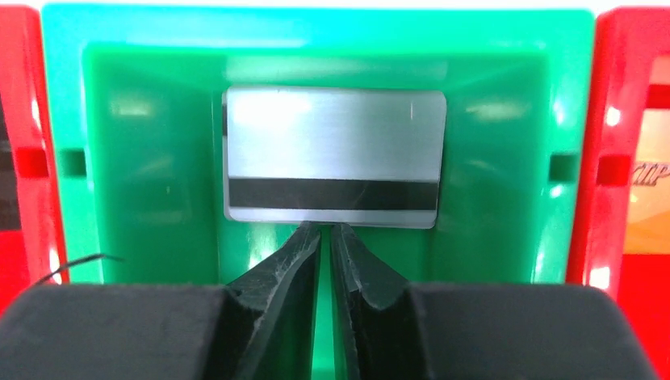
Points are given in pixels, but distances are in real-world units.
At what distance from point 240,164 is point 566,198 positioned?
0.359 feet

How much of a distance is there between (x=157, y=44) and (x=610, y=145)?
0.331 feet

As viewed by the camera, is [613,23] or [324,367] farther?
[324,367]

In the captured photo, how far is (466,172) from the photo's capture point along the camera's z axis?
0.12 m

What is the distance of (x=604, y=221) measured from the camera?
7.9 centimetres

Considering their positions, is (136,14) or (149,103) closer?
(136,14)

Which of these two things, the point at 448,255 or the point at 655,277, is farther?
the point at 655,277

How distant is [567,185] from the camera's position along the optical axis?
0.08m

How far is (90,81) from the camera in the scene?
0.247ft

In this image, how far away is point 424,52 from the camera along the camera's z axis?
77 mm

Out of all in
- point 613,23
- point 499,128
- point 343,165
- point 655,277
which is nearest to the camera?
point 613,23

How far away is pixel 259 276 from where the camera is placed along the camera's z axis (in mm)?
85

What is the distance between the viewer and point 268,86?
0.436 ft

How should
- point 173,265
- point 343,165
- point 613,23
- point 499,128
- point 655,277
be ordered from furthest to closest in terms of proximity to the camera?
point 655,277
point 343,165
point 173,265
point 499,128
point 613,23

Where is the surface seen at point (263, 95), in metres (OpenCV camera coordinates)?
(-0.028, -0.036, 0.134)

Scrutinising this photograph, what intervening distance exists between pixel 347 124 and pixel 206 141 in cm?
5.7

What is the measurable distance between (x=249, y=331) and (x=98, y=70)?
2.70 inches

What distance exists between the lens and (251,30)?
7.4cm

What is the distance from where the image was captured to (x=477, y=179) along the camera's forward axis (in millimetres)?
111

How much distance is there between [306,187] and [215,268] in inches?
2.25

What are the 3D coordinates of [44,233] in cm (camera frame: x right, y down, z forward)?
(-6.9, 1.0, 8.1)

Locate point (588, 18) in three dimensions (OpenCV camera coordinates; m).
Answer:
(0.053, -0.036, 0.073)
